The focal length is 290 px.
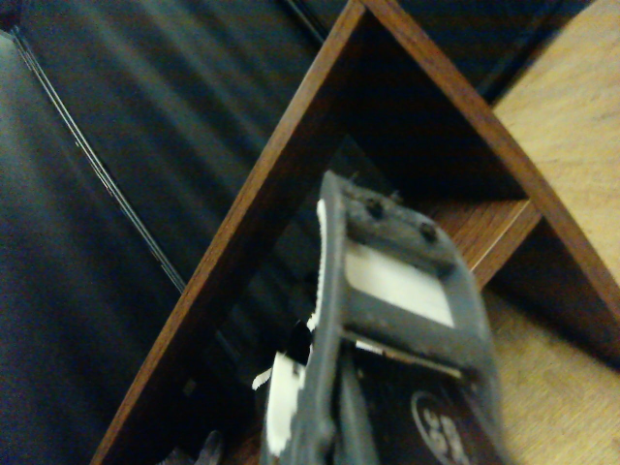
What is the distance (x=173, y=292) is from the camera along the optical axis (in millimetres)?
480

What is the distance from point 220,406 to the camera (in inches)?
13.75

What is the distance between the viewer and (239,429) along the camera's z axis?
12.06 inches
